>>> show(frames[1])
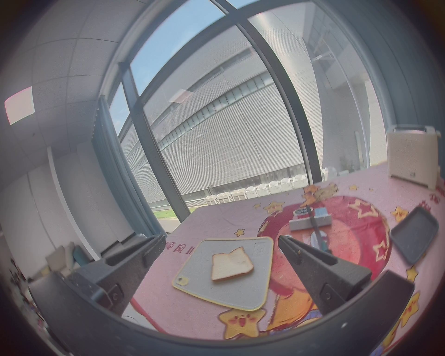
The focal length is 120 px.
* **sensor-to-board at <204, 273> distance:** 27.0cm.
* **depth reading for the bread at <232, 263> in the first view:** 25.8cm.
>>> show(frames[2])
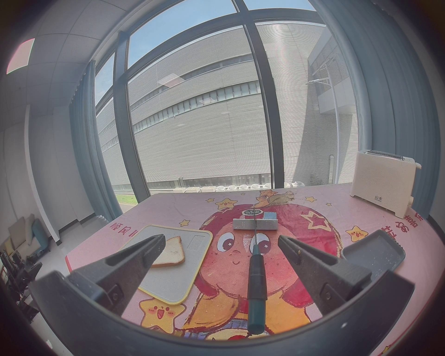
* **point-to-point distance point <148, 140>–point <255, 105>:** 109.2cm.
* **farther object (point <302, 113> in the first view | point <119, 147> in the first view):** Point <119, 147> in the first view.
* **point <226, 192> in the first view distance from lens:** 121.0cm.
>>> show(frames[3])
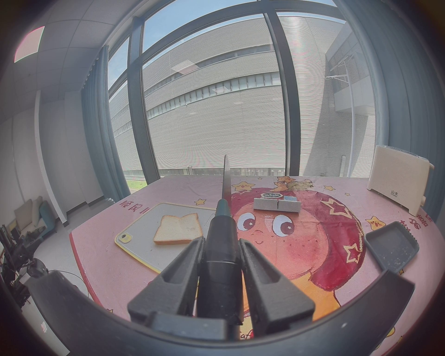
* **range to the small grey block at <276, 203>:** 27.6cm.
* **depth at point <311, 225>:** 21.2cm.
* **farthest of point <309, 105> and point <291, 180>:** Point <309, 105>.
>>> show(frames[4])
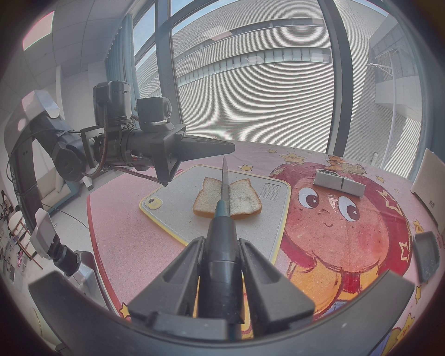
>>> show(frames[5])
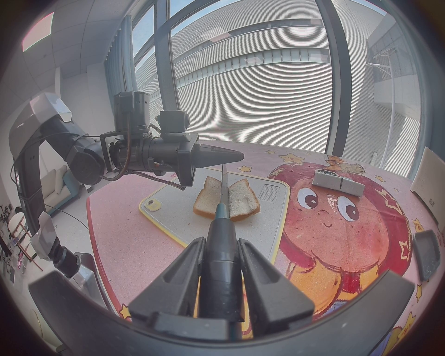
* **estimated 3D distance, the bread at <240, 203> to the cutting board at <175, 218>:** 10.6cm.
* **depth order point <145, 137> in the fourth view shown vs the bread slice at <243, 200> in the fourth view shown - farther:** The bread slice at <243, 200> in the fourth view shown.
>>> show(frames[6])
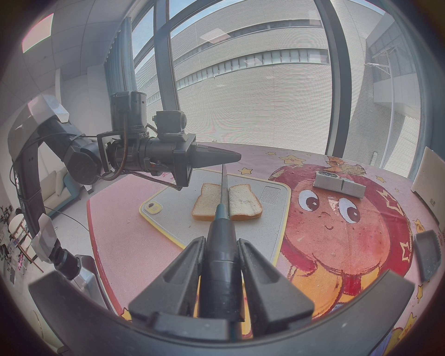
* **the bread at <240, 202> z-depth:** 18.6cm.
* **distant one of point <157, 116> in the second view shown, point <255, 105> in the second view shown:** Point <157, 116> in the second view shown.
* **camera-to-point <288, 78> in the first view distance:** 50.0cm.
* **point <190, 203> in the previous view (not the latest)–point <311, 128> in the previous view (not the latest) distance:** 80.7cm.
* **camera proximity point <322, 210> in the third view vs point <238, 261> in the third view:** Point <238, 261> in the third view.
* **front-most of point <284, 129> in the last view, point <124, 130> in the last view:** Point <124, 130> in the last view.
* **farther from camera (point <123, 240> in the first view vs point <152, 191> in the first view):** Point <123, 240> in the first view.
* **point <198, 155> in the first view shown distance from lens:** 116.8cm.
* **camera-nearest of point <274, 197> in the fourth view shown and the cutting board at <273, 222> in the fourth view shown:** The cutting board at <273, 222> in the fourth view shown.
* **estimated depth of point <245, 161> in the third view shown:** 96.9cm.
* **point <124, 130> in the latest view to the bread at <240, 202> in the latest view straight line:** 20.3cm.
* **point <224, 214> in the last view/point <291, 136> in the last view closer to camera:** Point <224, 214> in the last view.
